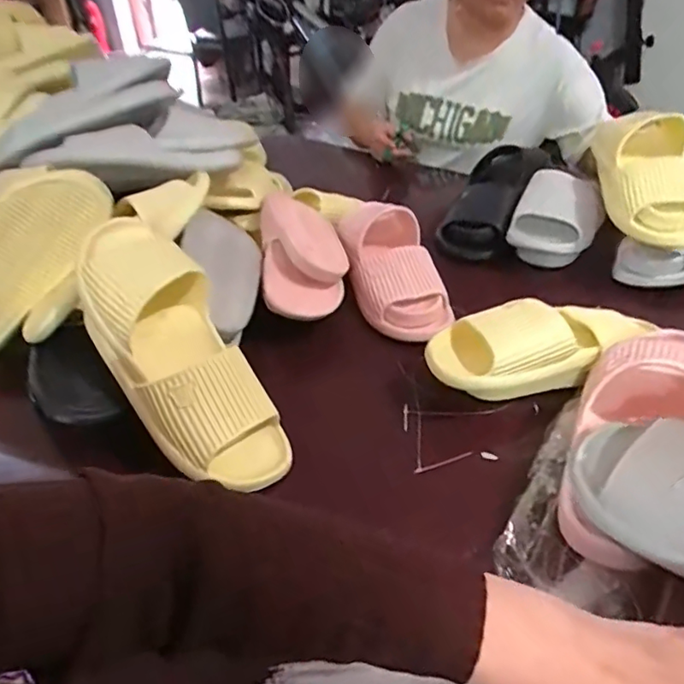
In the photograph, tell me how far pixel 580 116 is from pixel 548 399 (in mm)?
762

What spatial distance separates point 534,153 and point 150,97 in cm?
58.6

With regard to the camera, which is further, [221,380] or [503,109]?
[503,109]

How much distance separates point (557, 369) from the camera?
576 mm

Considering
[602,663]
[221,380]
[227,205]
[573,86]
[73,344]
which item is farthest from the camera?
[573,86]

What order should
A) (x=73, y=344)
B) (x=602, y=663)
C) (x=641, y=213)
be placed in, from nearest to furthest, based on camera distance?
(x=602, y=663)
(x=73, y=344)
(x=641, y=213)

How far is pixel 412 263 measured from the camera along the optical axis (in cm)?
72.0

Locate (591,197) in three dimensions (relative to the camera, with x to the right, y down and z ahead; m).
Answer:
(0.373, -0.215, 0.845)

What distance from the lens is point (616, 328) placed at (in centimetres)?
62.6

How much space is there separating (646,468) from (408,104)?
3.248 feet

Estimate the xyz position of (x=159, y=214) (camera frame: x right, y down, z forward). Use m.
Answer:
(-0.217, -0.152, 0.672)

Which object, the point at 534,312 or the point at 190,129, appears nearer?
the point at 534,312

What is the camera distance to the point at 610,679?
0.268m

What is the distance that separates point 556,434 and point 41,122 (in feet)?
2.253

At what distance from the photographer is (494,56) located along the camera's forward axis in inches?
43.99

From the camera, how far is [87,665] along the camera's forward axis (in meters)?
0.303

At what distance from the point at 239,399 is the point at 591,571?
323 millimetres

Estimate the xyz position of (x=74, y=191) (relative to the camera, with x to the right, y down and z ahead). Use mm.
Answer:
(-275, -155, 582)

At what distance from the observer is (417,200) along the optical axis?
125.9 cm

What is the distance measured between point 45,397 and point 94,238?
0.529ft

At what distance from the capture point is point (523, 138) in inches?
46.22

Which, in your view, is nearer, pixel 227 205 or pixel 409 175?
pixel 227 205

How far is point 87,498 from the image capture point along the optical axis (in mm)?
299
